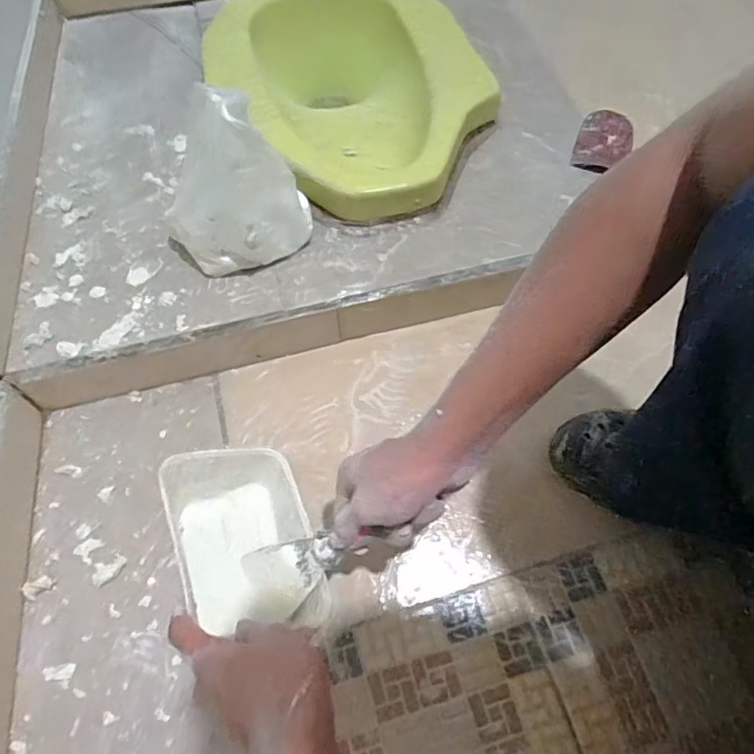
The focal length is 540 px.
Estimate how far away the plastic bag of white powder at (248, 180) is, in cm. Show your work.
Edge pixels: (215, 88), (215, 278)
True span ≈ 18.8 cm
Span in pixels = 278 − 88 = 190 px
Distance = focal length × true span ÷ span in pixels = 540 × 18.8 ÷ 190 = 53.4 cm
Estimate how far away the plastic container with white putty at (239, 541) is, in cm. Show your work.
Edge pixels: (227, 448), (269, 623)
True span ≈ 16.9 cm
Span in pixels = √((269 − 227)² + (623 − 448)²) = 180 px
Distance = focal length × true span ÷ span in pixels = 540 × 16.9 ÷ 180 = 50.7 cm
